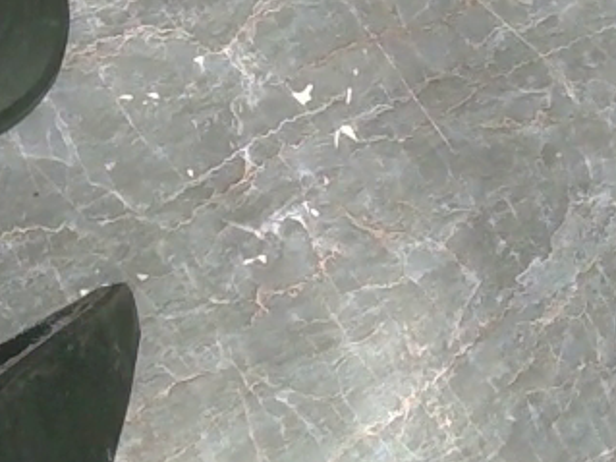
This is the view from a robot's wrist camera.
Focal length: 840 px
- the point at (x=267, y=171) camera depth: 33.8 cm
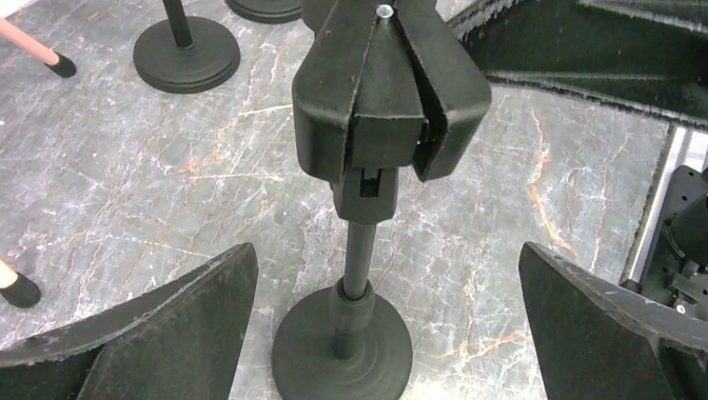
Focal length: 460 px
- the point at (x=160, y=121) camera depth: 47.4 cm
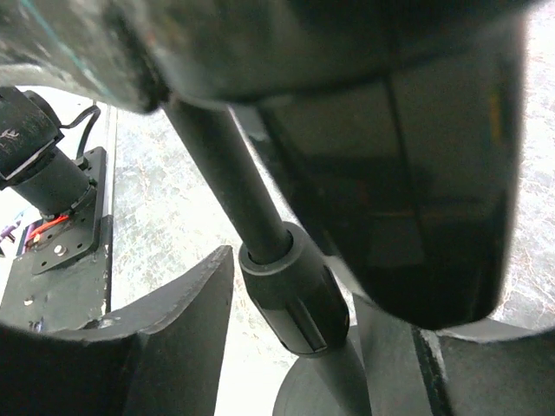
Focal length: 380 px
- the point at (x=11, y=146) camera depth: 35.6 cm
